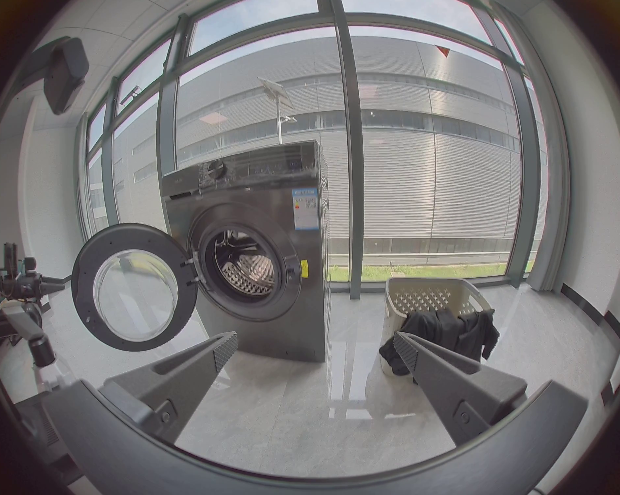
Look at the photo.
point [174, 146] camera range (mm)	1102
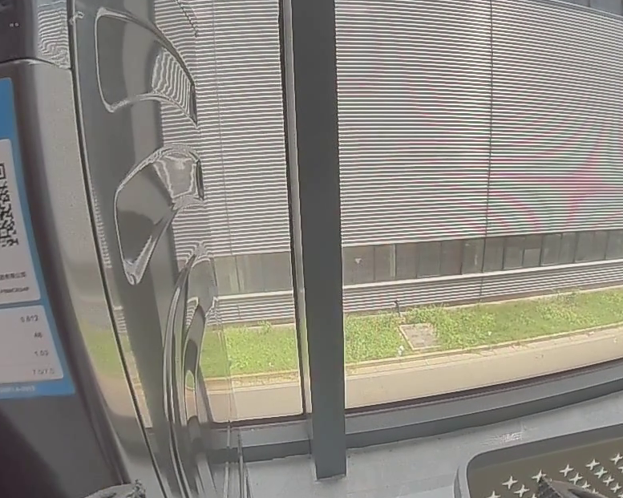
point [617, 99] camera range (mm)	824
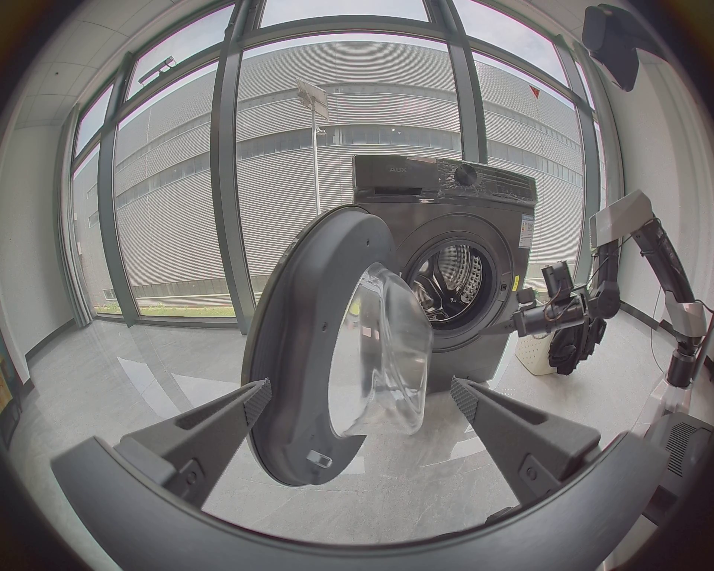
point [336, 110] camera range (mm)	870
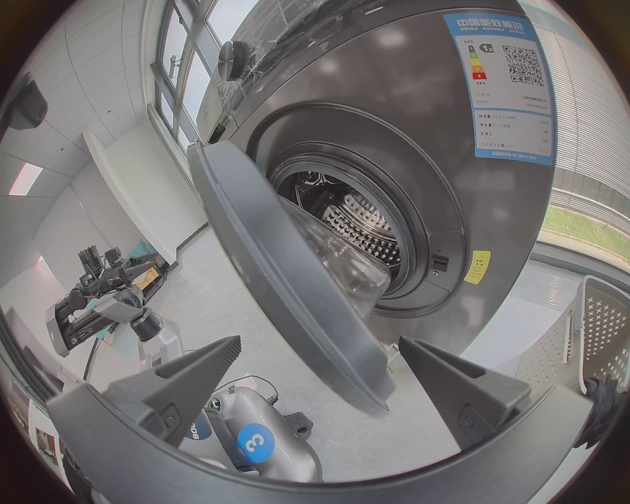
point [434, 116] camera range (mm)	90
